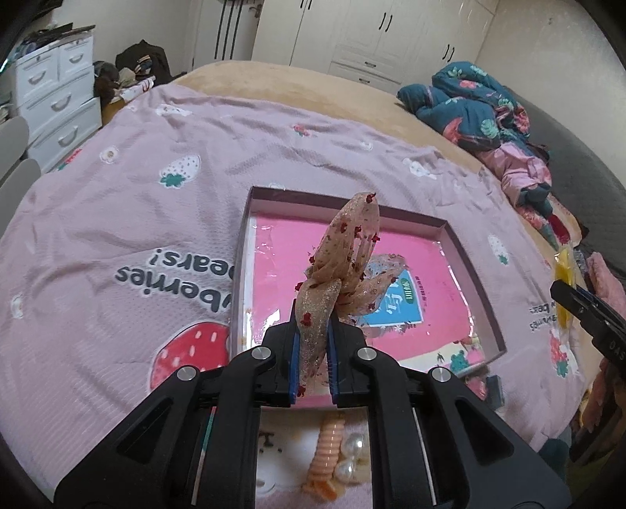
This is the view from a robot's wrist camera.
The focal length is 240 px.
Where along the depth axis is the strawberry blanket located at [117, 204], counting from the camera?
It's 0.223 meters away.
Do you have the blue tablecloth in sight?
No
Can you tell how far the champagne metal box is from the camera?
I can't find the champagne metal box in this picture.
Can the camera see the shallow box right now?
Yes
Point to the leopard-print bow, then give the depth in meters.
I can't tell, because I don't see any leopard-print bow.
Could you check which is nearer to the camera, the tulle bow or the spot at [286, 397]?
Pretty sure it's the spot at [286, 397].
